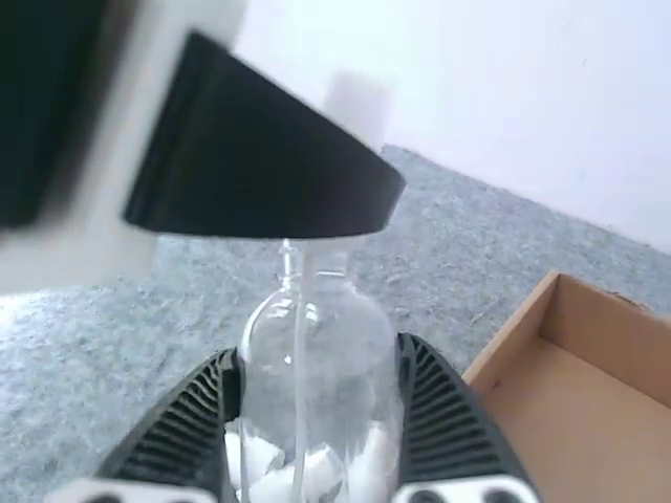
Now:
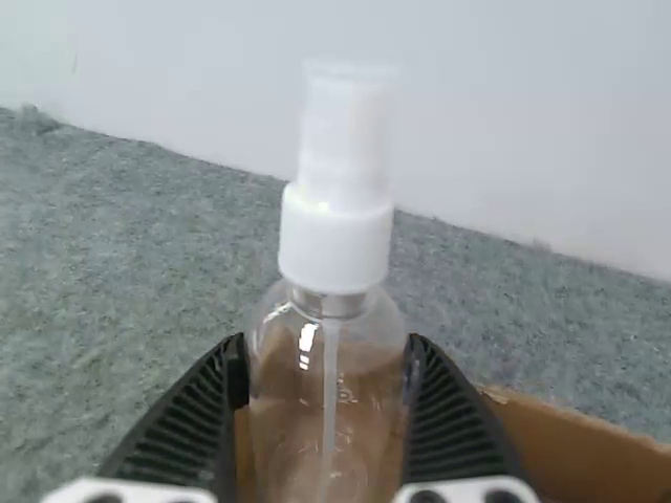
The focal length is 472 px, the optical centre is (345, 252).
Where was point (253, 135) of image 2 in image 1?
[499, 156]
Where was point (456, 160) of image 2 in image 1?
out of view
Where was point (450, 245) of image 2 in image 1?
[658, 266]
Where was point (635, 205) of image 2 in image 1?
out of view
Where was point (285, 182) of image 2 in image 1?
[516, 196]
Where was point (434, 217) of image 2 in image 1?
[645, 243]
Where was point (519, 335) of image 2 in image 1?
out of view
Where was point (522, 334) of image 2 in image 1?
out of view
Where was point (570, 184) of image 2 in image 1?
out of view
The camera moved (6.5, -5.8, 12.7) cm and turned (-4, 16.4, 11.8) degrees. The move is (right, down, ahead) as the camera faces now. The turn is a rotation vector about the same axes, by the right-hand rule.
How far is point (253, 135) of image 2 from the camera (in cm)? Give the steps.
Match in image 1: (499, 156)
Lens distortion: small
Without the rotation = (499, 156) rotated by (4, -16.4, -11.8) degrees = (336, 111)
Parallax in x = 336 - 253 = 83 px
Pixels from centre = 336 - 345 = -9 px
Depth = (focal length · move right - pixels from centre · move ahead) / parallax = (472 · 6.5 - (-9) · 12.7) / 83 = (3068 - (-114.3)) / 83 = 3182.3 / 83 = 38.3 cm
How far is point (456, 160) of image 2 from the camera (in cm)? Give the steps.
Match in image 1: out of view, so can't triangulate
Depth by eye ≈ 34.5 cm
